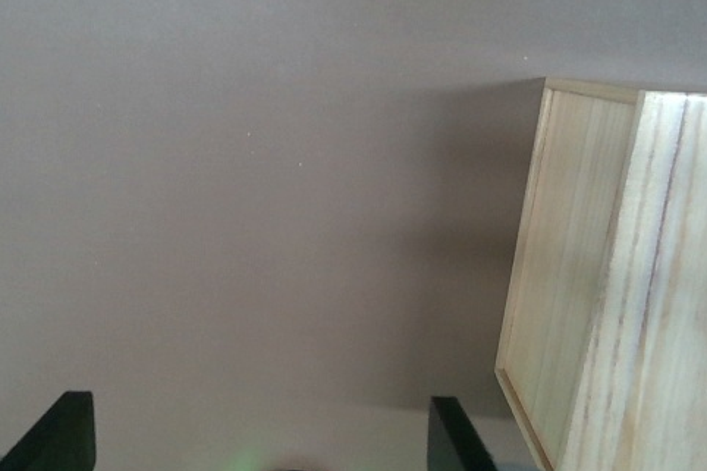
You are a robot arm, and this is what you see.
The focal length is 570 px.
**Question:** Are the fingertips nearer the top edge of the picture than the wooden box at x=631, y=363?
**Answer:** no

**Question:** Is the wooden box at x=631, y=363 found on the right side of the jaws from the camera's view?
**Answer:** yes

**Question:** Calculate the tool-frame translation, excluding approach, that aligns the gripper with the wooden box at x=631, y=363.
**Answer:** right 27.0 centimeters and down 7.8 centimeters

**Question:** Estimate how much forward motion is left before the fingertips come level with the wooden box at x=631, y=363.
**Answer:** 27.0 centimeters

